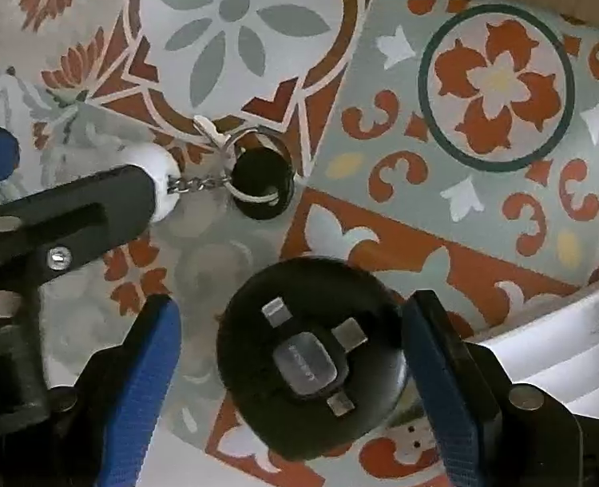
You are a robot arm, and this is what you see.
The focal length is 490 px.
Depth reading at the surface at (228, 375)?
13.4 cm
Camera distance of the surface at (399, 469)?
14.8 cm
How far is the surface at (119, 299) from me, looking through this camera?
16.8 cm
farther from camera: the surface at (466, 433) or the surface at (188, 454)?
the surface at (188, 454)
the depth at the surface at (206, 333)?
16.1 cm
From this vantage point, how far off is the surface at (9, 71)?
17.9 cm
